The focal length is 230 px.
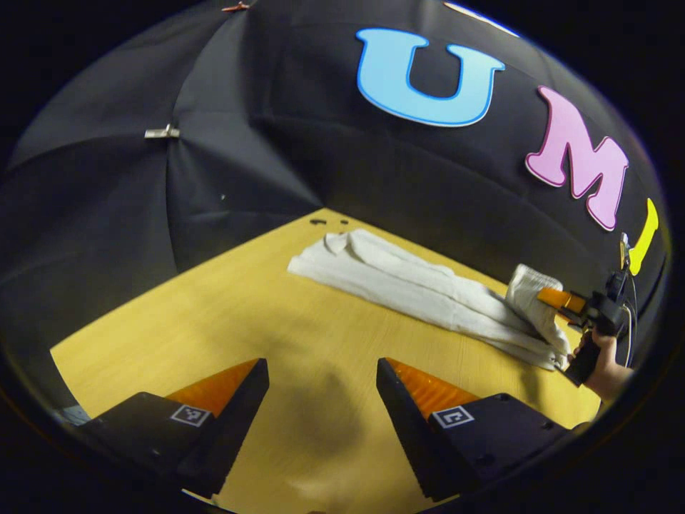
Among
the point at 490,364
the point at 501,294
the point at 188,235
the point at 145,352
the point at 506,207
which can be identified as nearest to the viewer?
the point at 145,352

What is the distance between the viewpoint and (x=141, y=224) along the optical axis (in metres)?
0.467

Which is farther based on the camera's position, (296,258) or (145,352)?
(296,258)

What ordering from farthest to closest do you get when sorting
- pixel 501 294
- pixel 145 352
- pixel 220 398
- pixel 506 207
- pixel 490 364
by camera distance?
pixel 501 294 > pixel 506 207 > pixel 490 364 > pixel 145 352 > pixel 220 398

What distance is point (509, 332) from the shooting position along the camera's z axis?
341mm

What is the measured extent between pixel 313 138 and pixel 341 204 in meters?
0.228

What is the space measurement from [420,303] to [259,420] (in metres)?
0.318

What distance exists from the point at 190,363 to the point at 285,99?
2.154 feet

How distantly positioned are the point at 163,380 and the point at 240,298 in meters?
0.177

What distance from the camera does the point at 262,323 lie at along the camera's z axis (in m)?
0.278

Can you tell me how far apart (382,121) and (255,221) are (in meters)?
0.490

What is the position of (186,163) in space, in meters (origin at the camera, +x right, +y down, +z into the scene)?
(-0.441, -0.312, 0.493)

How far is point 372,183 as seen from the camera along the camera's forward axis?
550mm

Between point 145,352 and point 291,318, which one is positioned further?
point 291,318

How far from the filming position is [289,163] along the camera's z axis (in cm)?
59.1

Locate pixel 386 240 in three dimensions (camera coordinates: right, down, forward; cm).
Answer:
(11.4, -4.7, 58.3)

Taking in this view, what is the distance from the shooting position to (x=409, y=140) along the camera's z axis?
42.6 cm

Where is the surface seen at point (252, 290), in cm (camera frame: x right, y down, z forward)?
(-13.7, 5.7, 32.5)

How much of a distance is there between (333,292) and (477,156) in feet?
1.422

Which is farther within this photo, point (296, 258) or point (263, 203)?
point (263, 203)

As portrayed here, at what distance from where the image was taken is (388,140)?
0.447m

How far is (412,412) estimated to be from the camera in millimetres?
80

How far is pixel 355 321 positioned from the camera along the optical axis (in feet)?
1.062
